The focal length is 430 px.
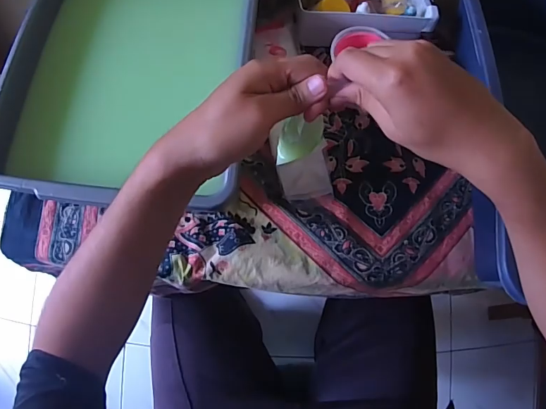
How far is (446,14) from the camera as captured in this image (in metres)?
0.598

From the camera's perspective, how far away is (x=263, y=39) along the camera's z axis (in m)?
0.583

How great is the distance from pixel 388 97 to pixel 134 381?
106.6 cm

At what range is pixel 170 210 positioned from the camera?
32.0 cm

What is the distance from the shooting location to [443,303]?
3.846 ft

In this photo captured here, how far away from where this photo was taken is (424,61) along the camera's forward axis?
237 mm

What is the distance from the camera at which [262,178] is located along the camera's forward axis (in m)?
0.534

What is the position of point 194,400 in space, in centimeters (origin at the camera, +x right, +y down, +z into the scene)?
(-10.7, 27.7, 55.4)

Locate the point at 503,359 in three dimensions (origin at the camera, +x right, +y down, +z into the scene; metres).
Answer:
(0.731, 0.516, 1.182)

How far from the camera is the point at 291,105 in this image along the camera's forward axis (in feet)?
0.946

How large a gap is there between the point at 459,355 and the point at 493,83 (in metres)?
0.961

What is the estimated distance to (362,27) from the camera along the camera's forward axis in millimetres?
510

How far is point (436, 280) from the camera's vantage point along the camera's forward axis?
516mm

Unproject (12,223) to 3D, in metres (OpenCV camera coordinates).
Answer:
(-0.347, 0.034, 0.505)

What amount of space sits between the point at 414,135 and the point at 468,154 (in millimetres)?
38
